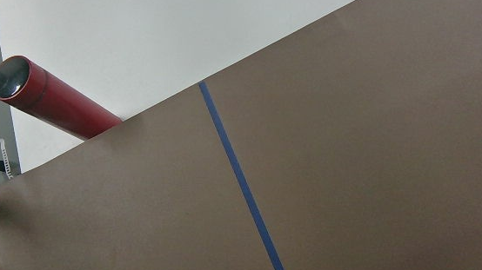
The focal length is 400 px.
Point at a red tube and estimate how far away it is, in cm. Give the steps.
Location: (50, 102)
Endpoints: (42, 120), (66, 83)
Apparent size = √((66 - 42)² + (120 - 83)²) = 44 px
Physical size ≈ 6.0 cm
Distance from the camera = focal length × physical size / apparent size = 400 × 6.0 / 44 = 54.5 cm
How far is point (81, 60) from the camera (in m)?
0.790
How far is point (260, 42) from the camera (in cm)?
69.3
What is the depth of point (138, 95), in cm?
72.5
